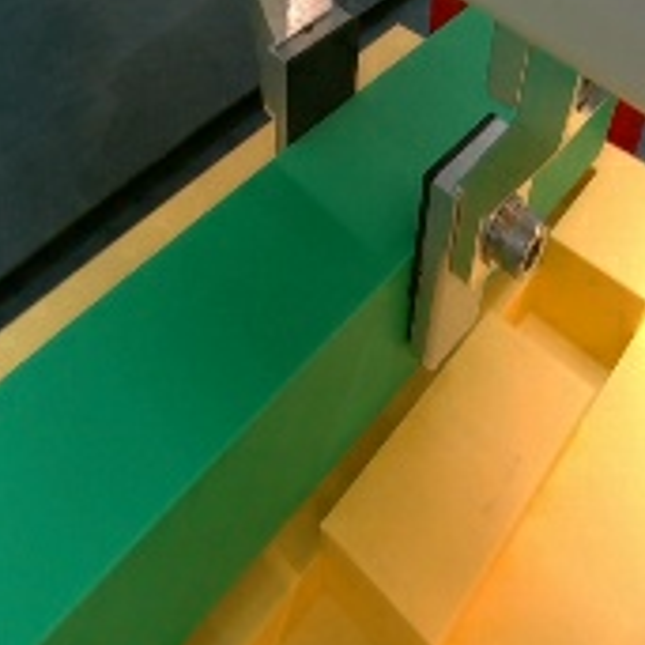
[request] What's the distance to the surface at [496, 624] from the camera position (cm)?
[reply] 13.1 cm from the camera.
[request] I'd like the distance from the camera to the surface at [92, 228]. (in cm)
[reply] I'd estimate 27.1 cm.
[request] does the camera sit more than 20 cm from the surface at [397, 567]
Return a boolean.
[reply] False
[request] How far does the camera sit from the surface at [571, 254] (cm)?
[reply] The surface at [571, 254] sits about 18.1 cm away.
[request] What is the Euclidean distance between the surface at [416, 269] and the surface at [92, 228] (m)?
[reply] ~0.195 m
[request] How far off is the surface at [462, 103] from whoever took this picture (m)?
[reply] The camera is 0.148 m from the surface at [462, 103].
